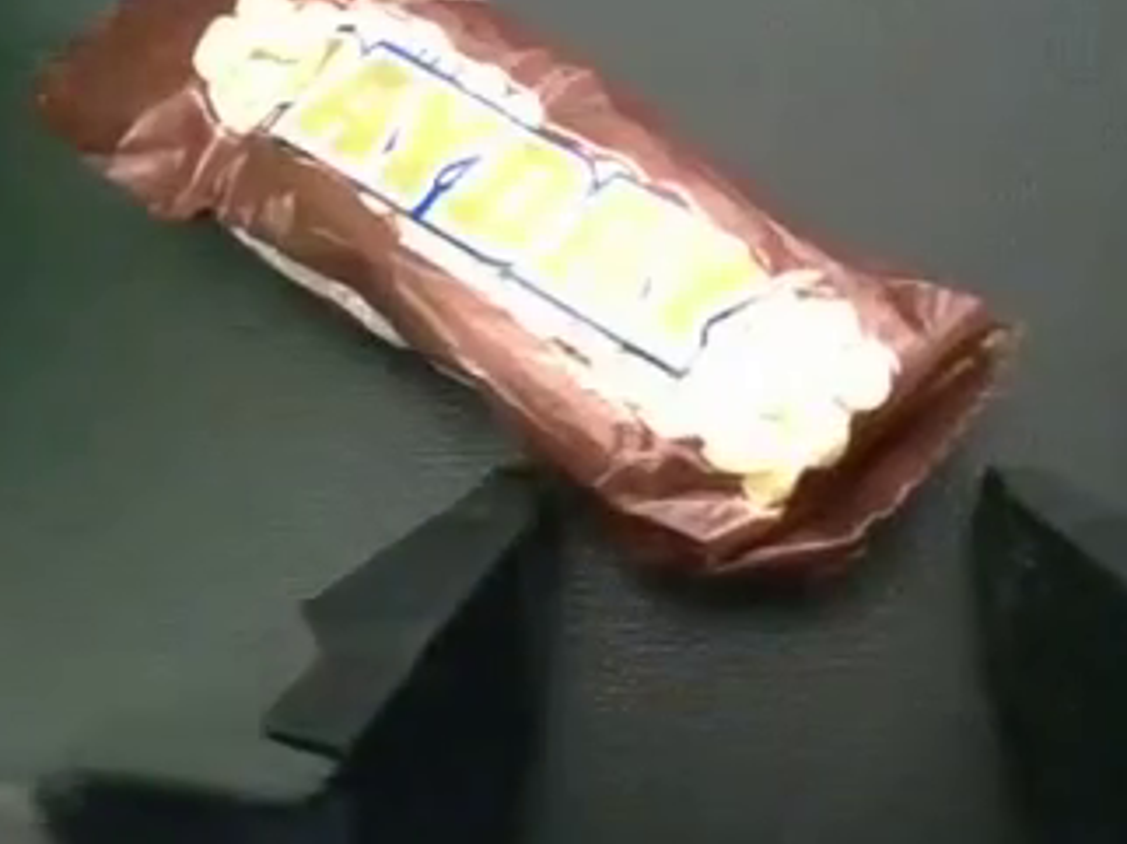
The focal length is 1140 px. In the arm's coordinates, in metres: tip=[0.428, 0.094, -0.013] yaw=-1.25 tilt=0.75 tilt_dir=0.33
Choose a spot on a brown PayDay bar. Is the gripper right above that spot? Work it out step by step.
Brown PayDay bar: pixel (530, 243)
Going straight down, the gripper lands at: (765, 540)
Error right in the picture ≈ -0.020 m
Error up in the picture ≈ 0.016 m
Picture right, in the arm's axes = (cos(yaw), sin(yaw)) = (cos(-1.25), sin(-1.25)) = (0.315, -0.949)
Picture up, in the arm's axes = (-sin(yaw), cos(yaw)) = (0.949, 0.315)
Move = error right × picture right + error up × picture up = -0.020 × (0.315, -0.949) + 0.016 × (0.949, 0.315) = (0.009, 0.024) m
Goal = tip + move = (0.428, 0.094) + (0.009, 0.024) = (0.437, 0.118) m
Length of the move = √(0.009² + 0.024²) = 0.026 m
Lined up (within 0.02 m)? 0.026 ≥ 0.02, so no
